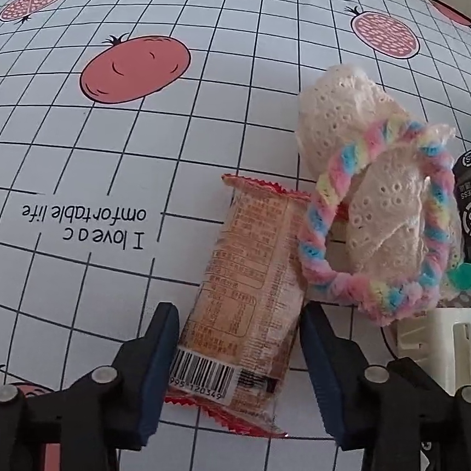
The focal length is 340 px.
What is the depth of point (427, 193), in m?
0.114
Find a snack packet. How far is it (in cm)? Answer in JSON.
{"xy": [230, 365], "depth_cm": 10.2}
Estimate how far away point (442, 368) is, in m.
0.098
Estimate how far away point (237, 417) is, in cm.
9.7
